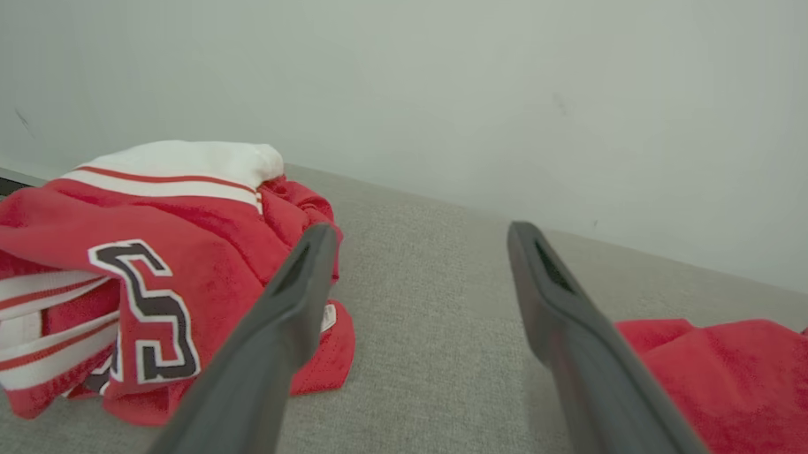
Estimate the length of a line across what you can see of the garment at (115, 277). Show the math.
True span: about 14.6 cm
Edges: (4, 388), (248, 145)
Apparent span = sqrt((248 - 4)^2 + (388 - 145)^2) = 344 px
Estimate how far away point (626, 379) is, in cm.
6.3
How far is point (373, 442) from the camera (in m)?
0.190
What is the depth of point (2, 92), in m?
0.685
